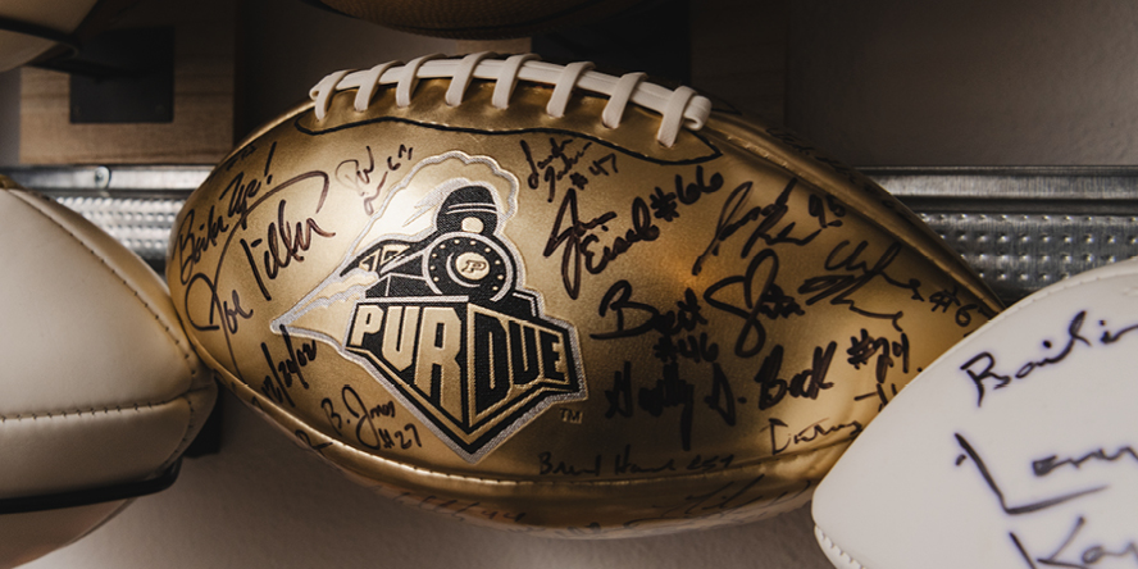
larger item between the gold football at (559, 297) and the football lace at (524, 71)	the gold football
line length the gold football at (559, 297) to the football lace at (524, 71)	0.083 m
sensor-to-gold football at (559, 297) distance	0.252 m
